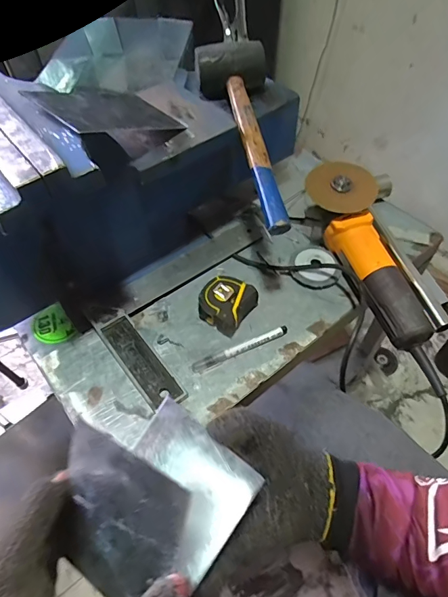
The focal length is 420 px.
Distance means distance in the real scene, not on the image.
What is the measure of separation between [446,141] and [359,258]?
902 millimetres

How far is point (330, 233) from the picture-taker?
0.61 meters

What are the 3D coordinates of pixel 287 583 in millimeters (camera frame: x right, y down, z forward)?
(128, 576, 842)

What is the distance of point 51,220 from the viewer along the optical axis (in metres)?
0.48

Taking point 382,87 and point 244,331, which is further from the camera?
point 382,87

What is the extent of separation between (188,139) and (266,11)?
1124 mm

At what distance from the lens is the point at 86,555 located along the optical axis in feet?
0.93

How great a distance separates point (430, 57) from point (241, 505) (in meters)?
1.25

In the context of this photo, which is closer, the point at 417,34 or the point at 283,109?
the point at 283,109

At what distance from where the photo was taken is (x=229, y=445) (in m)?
0.31

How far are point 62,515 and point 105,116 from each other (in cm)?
38.6

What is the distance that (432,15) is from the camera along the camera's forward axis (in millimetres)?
1037

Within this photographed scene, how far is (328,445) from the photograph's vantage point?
16.50 inches

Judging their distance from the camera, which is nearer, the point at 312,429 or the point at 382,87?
the point at 312,429

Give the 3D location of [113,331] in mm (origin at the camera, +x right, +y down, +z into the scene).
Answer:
(-146, 43, 548)

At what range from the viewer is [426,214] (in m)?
1.39

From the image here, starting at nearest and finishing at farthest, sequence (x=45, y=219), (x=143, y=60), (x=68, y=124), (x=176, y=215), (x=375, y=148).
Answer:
(x=68, y=124) < (x=45, y=219) < (x=176, y=215) < (x=143, y=60) < (x=375, y=148)

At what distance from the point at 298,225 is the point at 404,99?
32.33 inches

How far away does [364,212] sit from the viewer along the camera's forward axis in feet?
2.00

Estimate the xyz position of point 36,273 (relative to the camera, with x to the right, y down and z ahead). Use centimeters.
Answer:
(-22.6, -3.1, 50.1)

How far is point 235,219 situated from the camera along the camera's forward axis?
0.69m

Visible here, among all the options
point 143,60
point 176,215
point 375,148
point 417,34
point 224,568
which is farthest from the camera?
point 375,148

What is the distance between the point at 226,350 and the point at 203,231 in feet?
0.74
